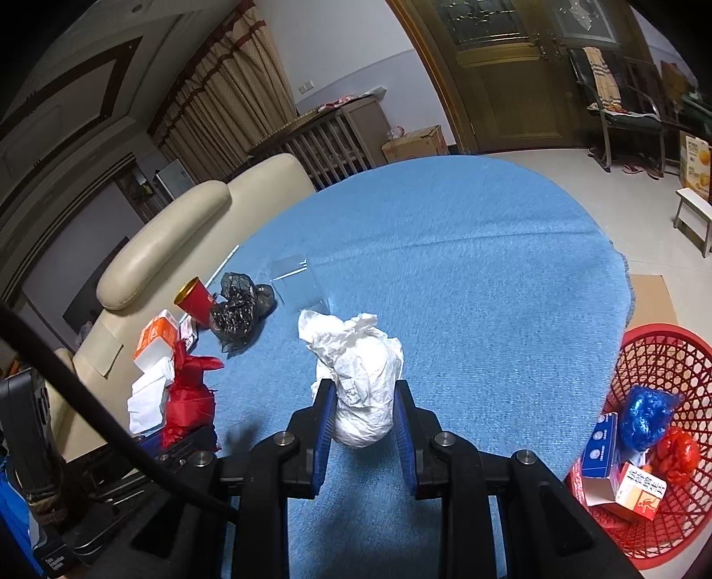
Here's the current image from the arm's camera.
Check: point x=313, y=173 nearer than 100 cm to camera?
no

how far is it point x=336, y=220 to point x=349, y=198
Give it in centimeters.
Looks like 10.8 cm.

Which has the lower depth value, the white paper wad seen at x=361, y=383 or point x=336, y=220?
Should be the white paper wad seen at x=361, y=383.

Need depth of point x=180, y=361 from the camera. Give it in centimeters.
About 15.4 cm.

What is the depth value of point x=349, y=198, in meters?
Around 0.594 m.

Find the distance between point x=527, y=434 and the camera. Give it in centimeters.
Close to 14.2 cm.

